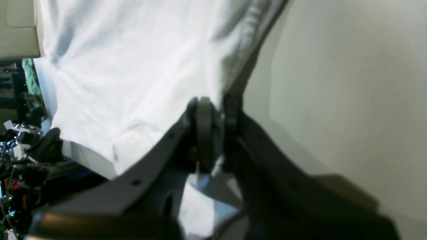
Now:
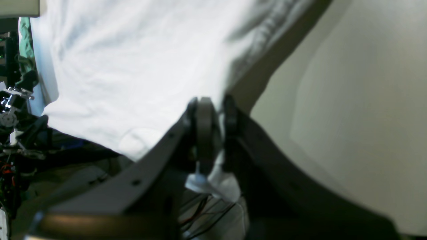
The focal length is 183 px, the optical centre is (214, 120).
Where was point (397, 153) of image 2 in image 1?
out of view
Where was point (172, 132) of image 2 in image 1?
on the gripper
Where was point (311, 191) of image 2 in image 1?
on the gripper
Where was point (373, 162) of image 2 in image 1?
out of view
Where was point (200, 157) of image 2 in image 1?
on the gripper
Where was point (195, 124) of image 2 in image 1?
on the gripper
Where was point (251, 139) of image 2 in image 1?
on the gripper
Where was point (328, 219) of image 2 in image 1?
on the gripper
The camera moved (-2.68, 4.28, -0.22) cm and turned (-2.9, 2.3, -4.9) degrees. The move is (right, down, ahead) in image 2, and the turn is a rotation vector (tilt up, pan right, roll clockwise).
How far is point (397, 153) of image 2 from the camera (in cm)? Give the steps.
Same point in image 1: out of view, so can't triangulate
Estimated depth ~ 9.0 cm
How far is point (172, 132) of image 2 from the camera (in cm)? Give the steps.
Same point in image 1: it moves with the camera, so can't triangulate
Estimated depth ~ 8.7 cm
